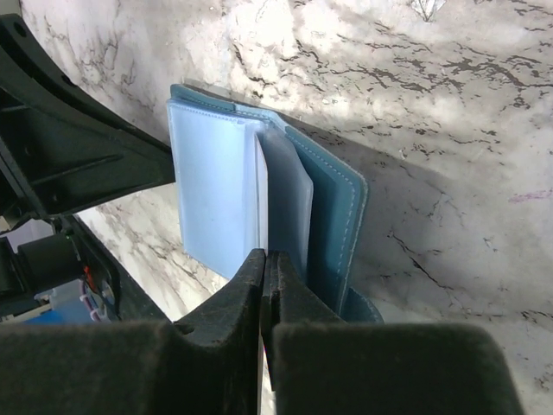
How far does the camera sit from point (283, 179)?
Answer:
Depth: 151 millimetres.
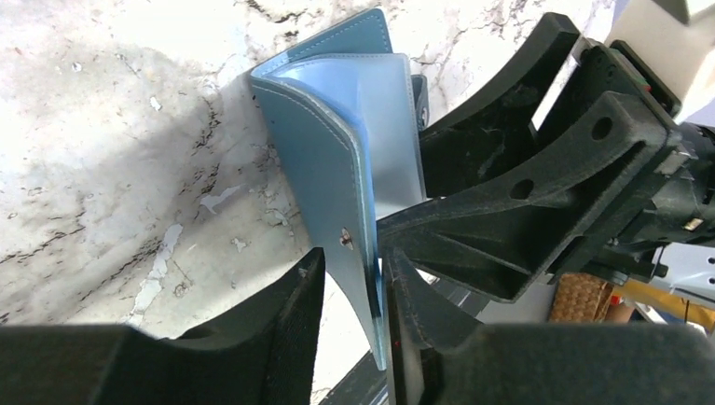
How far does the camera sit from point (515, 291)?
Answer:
Depth: 179 millimetres.
